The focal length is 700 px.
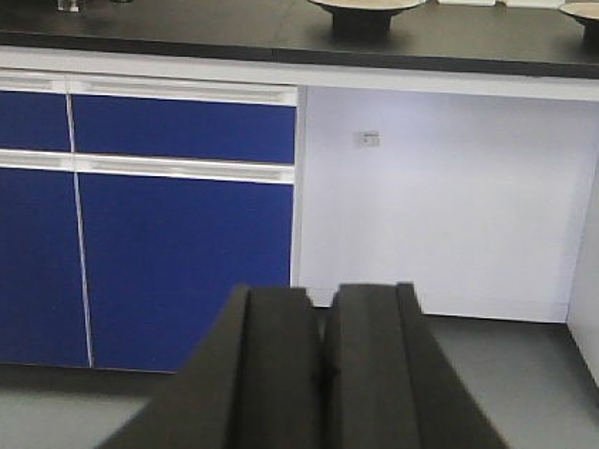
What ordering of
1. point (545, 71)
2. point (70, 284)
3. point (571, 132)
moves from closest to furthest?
point (545, 71)
point (70, 284)
point (571, 132)

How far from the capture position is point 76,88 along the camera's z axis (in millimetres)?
1190

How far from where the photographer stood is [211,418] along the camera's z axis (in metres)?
0.081

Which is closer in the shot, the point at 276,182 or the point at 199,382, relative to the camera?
the point at 199,382

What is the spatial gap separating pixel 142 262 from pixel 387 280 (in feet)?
2.025

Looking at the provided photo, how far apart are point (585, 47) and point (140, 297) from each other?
92.8cm

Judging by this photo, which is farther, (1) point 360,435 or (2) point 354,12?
(2) point 354,12

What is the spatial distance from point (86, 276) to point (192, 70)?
1.500 feet

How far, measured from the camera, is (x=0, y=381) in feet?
5.003

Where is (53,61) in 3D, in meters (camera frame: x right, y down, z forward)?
(-0.405, -0.269, 1.162)

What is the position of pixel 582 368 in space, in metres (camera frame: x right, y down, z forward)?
(0.637, 0.323, 1.626)

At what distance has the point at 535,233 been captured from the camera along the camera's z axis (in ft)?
5.406

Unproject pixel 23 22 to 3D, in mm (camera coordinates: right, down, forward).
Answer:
(-472, -347, 1205)

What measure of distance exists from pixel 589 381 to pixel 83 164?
1.159 metres

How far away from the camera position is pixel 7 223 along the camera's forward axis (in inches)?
51.58

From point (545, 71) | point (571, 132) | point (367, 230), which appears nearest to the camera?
point (545, 71)

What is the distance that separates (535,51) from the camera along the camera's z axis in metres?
1.160

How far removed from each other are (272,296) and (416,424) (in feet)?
0.117

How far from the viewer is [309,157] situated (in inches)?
62.90

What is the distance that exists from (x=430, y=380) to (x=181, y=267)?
1.264 metres

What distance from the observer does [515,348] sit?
168.4 cm

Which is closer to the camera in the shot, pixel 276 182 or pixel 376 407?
pixel 376 407

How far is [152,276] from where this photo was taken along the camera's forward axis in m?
1.340
